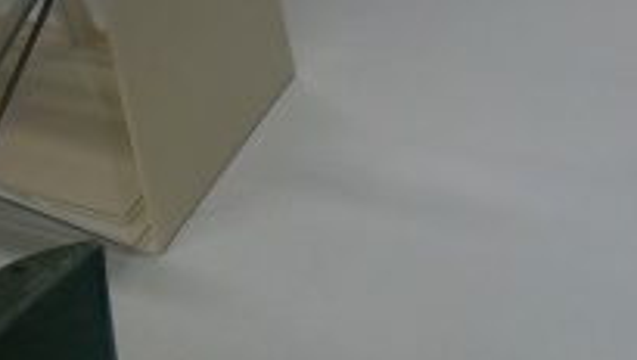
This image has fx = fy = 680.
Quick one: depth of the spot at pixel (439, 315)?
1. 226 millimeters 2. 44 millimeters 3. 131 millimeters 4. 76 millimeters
1. 226 millimeters
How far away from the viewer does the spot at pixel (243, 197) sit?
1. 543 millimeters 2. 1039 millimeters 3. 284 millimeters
3. 284 millimeters
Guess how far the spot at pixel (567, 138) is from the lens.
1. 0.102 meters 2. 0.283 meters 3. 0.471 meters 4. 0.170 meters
2. 0.283 meters
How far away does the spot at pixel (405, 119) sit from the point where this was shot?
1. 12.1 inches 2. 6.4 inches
1. 12.1 inches
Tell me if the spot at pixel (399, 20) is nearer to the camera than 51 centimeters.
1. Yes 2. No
1. Yes
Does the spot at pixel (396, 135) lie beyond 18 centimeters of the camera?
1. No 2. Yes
2. Yes
